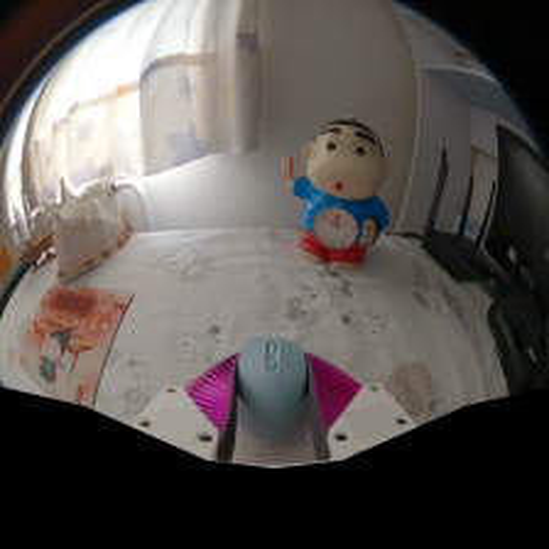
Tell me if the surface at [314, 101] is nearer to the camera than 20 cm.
No
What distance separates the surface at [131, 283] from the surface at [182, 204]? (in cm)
About 40.4 cm
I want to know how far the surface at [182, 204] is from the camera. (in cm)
About 60.0 cm
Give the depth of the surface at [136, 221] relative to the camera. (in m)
About 0.590 m
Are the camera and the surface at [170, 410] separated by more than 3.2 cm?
Yes
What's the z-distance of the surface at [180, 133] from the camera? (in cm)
About 38.1 cm
